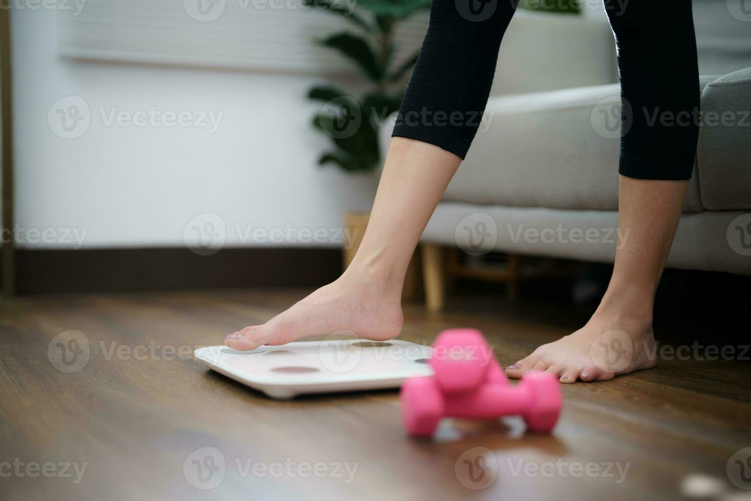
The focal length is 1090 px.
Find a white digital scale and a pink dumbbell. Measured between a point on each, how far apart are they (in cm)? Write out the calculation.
White digital scale: pixel (320, 366), depth ≈ 143.8 cm
Pink dumbbell: pixel (476, 387), depth ≈ 124.0 cm
Offset in the image plane ≈ 18.7 cm
Depth offset = 143.8 − 124.0 = 19.8 cm
Total distance = √(offset in the image plane² + depth offset²) = √(18.7² + 19.8²) = 27.2 cm
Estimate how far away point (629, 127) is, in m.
1.57
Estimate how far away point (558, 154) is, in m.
1.92
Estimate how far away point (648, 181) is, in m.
1.54
